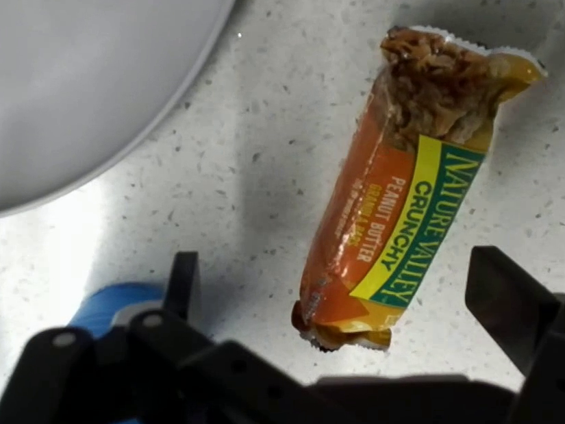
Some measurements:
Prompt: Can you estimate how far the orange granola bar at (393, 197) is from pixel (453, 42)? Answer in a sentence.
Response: I'd say 4.9 centimeters.

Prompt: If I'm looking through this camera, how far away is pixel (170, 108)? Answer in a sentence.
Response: The camera is 16.8 centimeters from pixel (170, 108).

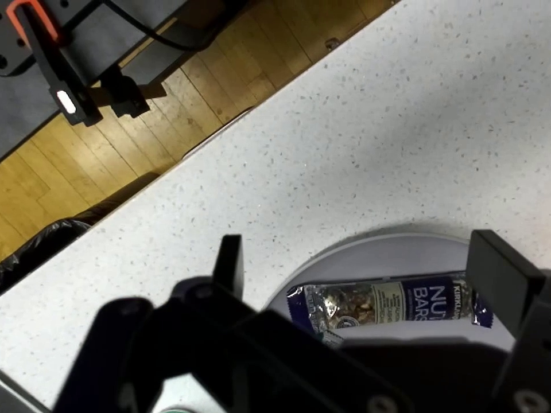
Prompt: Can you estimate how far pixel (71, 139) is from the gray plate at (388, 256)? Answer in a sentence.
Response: I'd say 108.6 centimeters.

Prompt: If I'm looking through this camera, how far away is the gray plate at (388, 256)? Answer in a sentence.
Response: The camera is 33.9 centimeters from the gray plate at (388, 256).

